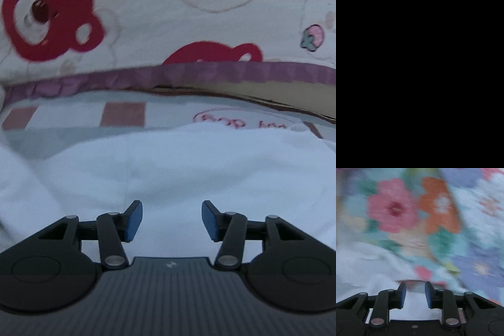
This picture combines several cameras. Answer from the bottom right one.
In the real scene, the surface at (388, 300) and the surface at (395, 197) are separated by 27.8 centimeters, point to point.
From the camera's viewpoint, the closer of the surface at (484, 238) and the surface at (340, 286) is the surface at (340, 286).
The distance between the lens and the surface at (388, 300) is 8.2 centimeters.
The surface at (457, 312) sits 6.4 centimeters from the camera.
